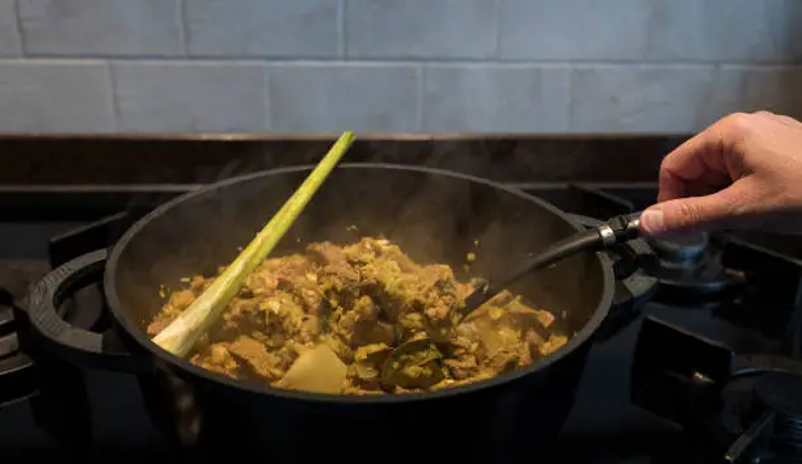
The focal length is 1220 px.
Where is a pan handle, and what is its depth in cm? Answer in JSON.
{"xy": [72, 334], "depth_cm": 64.3}
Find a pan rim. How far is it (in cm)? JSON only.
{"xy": [343, 399], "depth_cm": 58.8}
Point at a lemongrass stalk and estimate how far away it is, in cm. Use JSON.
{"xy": [245, 260], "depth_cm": 75.0}
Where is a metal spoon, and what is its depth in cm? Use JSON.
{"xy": [561, 252], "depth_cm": 72.2}
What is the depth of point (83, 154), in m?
0.946
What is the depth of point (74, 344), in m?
0.637
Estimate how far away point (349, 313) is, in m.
0.741
